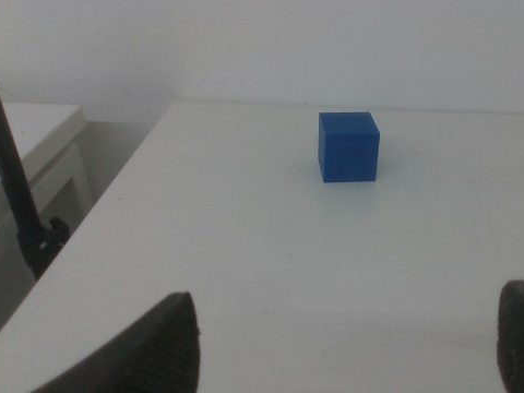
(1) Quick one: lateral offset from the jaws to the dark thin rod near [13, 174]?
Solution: 11.2 in left
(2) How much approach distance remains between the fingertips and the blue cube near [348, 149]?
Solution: 13.3 in
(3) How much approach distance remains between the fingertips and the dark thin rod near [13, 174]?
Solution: 12.3 in
